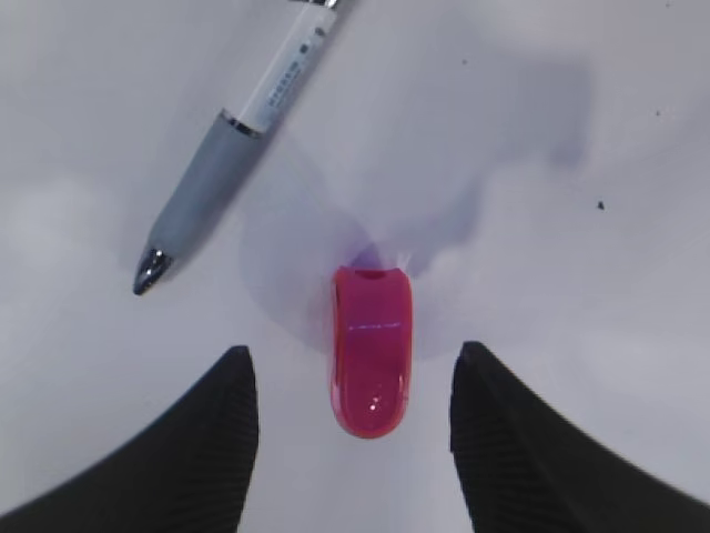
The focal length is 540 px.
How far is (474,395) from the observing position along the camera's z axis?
0.10 m

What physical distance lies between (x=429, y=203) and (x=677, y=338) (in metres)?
0.09

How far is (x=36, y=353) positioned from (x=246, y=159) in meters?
0.09

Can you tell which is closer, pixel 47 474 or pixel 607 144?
pixel 607 144

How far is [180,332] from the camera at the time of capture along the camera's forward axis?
162mm

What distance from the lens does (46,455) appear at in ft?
0.57

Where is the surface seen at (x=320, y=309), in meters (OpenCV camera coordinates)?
(-0.011, 0.019, 0.162)

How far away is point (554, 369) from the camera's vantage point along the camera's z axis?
6.81 inches

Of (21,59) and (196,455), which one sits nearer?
(196,455)

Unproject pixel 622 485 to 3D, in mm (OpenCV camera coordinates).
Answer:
(33, 30, 68)

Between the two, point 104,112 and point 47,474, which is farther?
point 47,474

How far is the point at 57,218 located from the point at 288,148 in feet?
0.22

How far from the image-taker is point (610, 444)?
18.4cm

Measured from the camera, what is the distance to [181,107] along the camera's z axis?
0.14 m

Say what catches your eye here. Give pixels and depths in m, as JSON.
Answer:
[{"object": "pink pencil sharpener", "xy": [372, 349], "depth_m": 0.131}]

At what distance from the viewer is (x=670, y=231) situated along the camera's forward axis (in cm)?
16.0

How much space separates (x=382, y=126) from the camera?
0.15 m

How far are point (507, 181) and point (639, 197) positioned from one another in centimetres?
3.9
